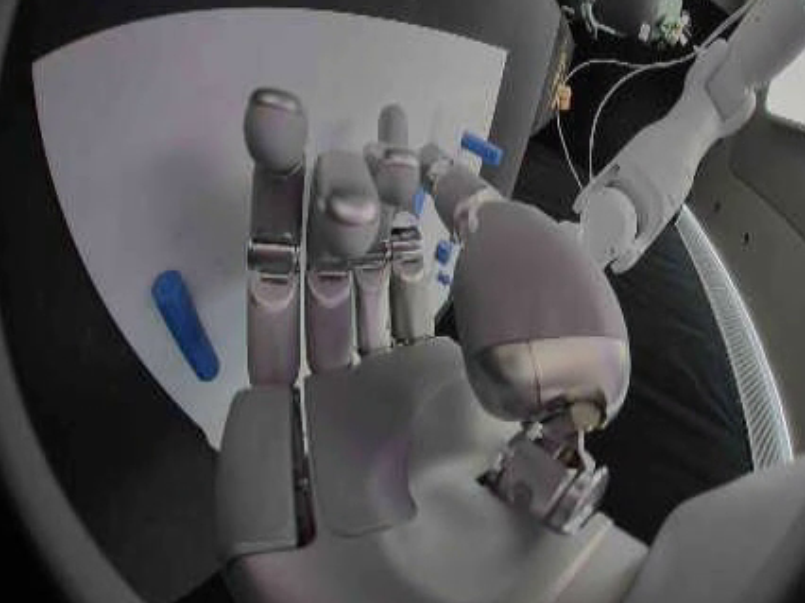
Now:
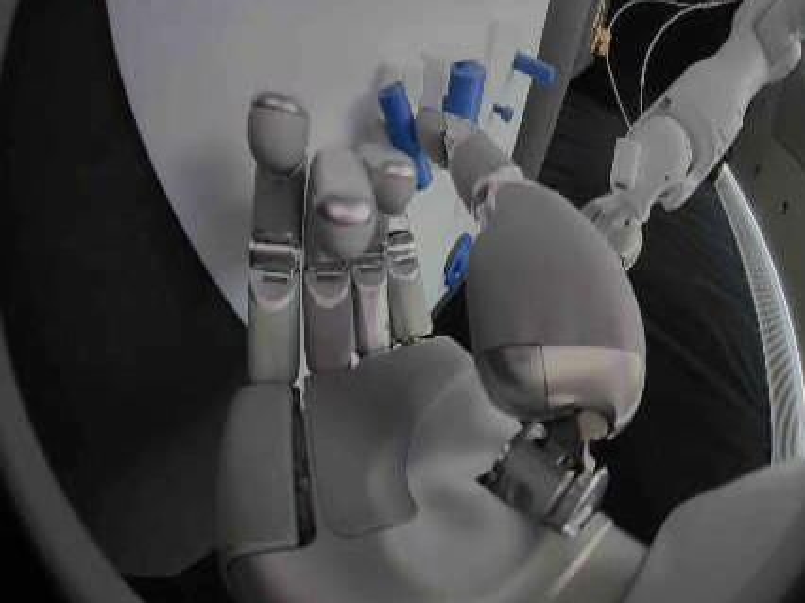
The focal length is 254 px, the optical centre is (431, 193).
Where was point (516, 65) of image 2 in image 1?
[465, 144]
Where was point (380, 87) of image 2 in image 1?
hidden
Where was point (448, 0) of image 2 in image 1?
[388, 95]
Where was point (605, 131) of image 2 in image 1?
[565, 184]
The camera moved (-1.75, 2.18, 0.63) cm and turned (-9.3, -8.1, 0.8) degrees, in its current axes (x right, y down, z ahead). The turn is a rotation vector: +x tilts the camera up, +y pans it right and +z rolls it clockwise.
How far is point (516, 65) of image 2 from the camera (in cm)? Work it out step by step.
Same point in image 1: (465, 144)
Lens distortion: too large to triangulate
Estimated depth ≈ 23.6 cm
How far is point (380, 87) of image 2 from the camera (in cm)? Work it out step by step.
Same point in image 1: hidden, so can't triangulate
Estimated depth ≈ 13.1 cm
